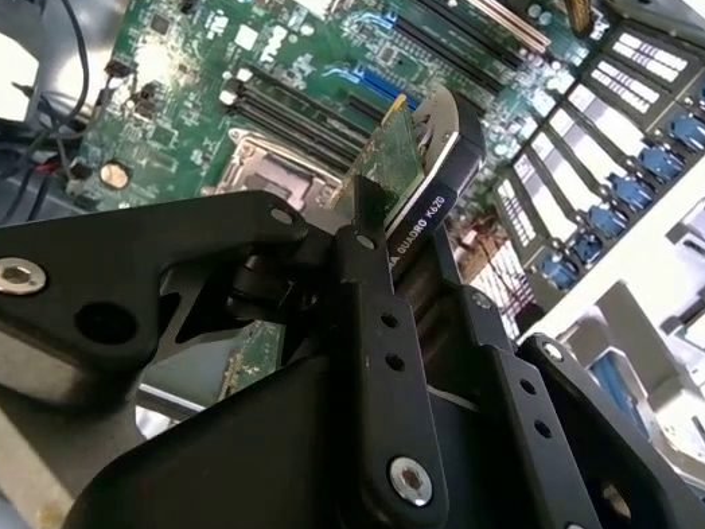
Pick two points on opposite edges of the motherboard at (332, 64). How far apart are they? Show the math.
Actual size ≈ 32.2 cm
Edge pixels: (112, 61), (575, 68)
Apparent size = √((575 − 112)² + (68 − 61)²) = 463 px
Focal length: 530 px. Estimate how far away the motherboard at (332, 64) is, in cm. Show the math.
Depth = focal length × actual size ÷ apparent size = 530 × 32.2 ÷ 463 = 36.9 cm
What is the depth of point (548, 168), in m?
0.36
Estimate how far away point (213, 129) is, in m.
0.39
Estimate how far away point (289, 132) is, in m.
0.39
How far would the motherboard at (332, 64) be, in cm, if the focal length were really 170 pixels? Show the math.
Depth = focal length × actual size ÷ apparent size = 170 × 32.2 ÷ 463 = 11.8 cm
